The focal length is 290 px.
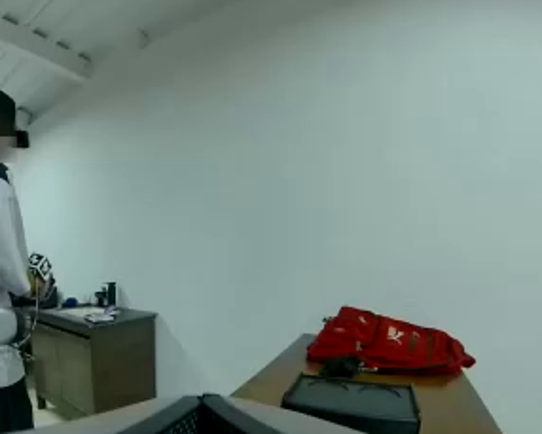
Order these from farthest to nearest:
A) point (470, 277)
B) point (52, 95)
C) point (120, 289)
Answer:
point (52, 95), point (120, 289), point (470, 277)

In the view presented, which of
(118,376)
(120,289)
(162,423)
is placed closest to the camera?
(162,423)

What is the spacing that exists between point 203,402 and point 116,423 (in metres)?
0.033

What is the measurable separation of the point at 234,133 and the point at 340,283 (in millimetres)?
943

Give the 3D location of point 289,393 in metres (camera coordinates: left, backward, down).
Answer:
(-0.046, -0.491, 0.333)

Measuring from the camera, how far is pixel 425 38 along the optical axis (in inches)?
49.55

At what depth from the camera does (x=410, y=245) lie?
1.172m

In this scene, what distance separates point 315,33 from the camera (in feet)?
4.800

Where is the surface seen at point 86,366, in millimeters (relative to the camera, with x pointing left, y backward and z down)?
(950, -1161, 774)

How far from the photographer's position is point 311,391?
513mm

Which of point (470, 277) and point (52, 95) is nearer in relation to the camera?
point (470, 277)

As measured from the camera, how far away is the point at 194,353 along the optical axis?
4.827 feet

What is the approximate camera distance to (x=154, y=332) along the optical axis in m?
1.568

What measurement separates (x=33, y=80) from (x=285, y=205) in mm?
2882

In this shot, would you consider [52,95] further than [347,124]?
Yes

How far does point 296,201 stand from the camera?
1379 mm

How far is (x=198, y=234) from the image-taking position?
1559mm

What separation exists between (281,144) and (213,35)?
37.50 inches

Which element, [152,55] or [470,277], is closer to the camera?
[470,277]

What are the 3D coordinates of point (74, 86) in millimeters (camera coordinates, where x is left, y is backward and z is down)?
(1803, -2294, -1346)

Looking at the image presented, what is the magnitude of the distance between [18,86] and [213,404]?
3.649m

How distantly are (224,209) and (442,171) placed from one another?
40.53 inches

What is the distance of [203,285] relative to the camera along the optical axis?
150.7cm
